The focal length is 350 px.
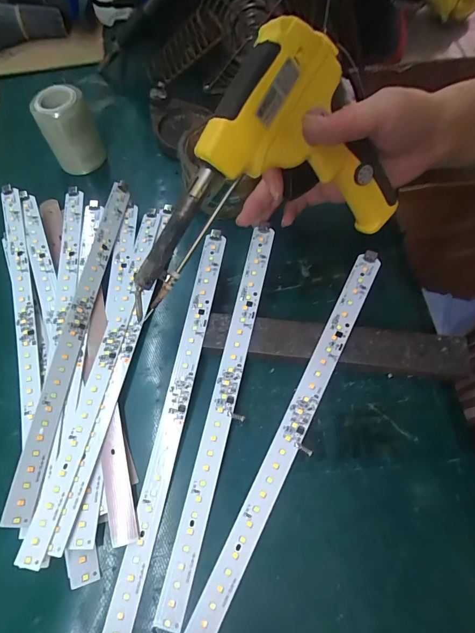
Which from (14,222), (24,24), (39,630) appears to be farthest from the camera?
(24,24)

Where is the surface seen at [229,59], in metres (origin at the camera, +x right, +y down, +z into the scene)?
(-0.010, -0.261, 0.382)

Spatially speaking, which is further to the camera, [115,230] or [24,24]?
[24,24]

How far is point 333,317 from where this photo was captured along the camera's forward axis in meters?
0.27

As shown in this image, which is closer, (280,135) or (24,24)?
(280,135)

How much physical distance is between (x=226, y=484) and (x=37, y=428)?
0.13m

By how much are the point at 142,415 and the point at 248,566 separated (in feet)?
0.40

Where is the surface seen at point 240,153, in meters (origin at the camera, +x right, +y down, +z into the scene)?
(0.001, -0.095, 0.215)

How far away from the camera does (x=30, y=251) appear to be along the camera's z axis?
0.985ft

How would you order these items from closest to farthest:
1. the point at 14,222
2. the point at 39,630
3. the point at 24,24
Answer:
the point at 39,630
the point at 14,222
the point at 24,24

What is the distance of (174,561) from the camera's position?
0.21 meters

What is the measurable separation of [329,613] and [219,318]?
0.20m

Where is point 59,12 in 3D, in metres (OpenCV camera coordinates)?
(-0.210, -0.354, 0.431)

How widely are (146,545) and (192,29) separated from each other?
0.42 meters

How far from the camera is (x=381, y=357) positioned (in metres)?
0.26

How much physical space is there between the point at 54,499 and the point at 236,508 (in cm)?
11.8

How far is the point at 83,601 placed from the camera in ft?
0.65

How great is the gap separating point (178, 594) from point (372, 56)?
1076 millimetres

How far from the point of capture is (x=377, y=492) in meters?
0.23

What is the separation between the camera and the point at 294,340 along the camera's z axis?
266mm

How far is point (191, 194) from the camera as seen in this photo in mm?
222

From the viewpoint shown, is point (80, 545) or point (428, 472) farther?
point (428, 472)

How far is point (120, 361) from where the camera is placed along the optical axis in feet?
0.86
